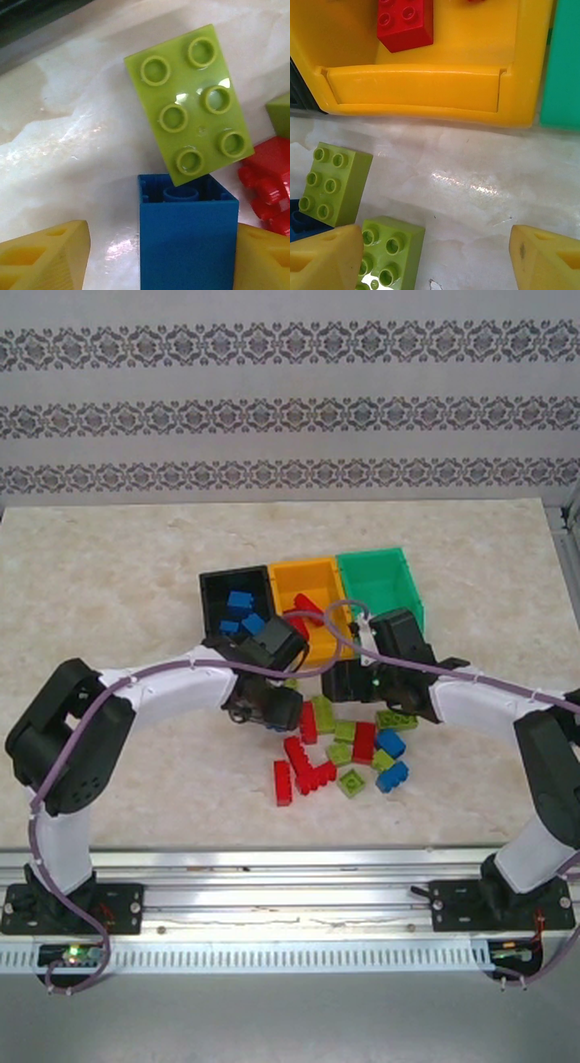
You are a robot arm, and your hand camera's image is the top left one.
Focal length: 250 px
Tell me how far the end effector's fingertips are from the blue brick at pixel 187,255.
0.018 metres
